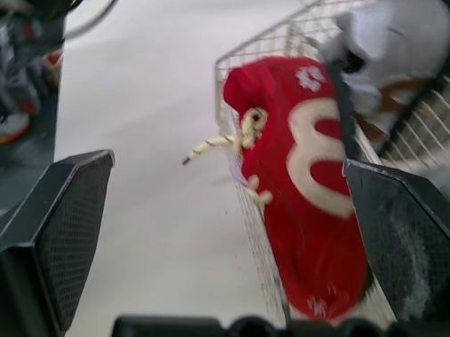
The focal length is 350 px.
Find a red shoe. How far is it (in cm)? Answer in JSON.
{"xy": [296, 157], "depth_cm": 19.4}
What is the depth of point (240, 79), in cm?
21.0
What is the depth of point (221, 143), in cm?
22.4
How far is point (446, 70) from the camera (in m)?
0.22
